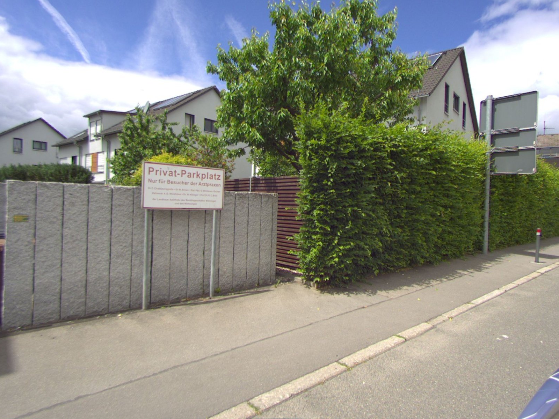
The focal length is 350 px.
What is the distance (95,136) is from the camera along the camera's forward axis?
95.8ft

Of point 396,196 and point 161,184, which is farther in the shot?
point 396,196

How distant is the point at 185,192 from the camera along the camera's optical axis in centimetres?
488

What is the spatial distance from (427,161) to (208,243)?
5048mm

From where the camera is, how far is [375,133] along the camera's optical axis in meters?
6.02

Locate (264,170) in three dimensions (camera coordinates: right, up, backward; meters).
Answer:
(-0.68, 1.68, -15.60)

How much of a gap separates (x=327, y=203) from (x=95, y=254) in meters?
3.48

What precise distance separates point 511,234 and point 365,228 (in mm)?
8898

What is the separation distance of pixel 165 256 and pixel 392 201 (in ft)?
14.2

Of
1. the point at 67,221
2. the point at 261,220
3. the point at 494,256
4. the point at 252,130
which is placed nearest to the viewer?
the point at 67,221

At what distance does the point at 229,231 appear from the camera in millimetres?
5569

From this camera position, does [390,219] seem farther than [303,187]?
Yes

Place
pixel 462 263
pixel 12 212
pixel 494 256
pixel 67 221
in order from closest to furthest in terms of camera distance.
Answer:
1. pixel 12 212
2. pixel 67 221
3. pixel 462 263
4. pixel 494 256

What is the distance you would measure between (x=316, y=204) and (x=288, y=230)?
55.1 inches

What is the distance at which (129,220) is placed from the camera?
459 centimetres

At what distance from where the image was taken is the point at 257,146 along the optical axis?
7820mm

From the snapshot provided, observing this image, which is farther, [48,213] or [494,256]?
[494,256]

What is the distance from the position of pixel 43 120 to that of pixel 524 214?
49.6 metres

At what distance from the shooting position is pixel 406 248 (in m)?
7.38

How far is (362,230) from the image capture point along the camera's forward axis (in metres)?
6.30

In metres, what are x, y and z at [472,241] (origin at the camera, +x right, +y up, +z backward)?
(5.53, -0.88, -9.89)

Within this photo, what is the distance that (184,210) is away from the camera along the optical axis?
508cm

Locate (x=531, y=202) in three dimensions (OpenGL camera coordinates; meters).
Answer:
(9.19, 0.26, -12.53)
